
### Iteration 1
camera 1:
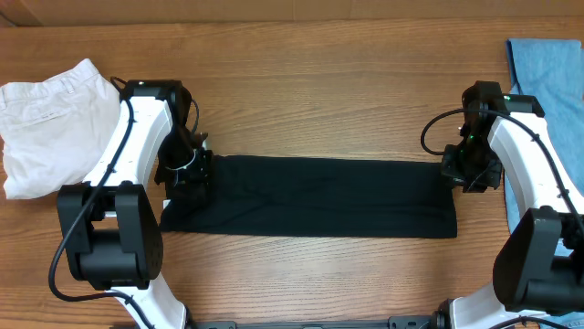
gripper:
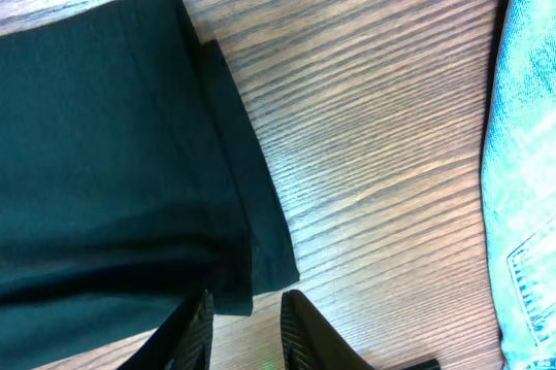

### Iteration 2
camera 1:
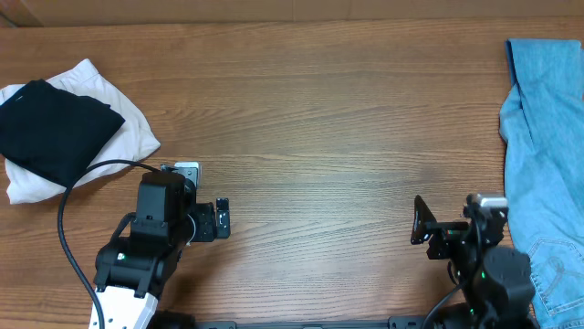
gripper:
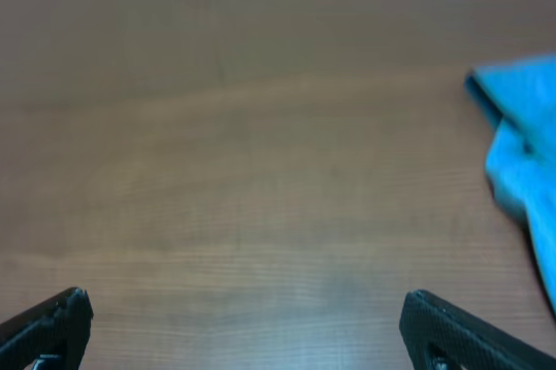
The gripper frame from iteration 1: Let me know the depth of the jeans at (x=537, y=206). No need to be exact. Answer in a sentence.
The camera is 0.20 m from the jeans at (x=537, y=206).
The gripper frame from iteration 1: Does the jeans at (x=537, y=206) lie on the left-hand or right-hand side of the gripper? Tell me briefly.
Right!
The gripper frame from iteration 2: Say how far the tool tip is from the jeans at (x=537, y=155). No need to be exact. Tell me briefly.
Looks like 0.44 m.
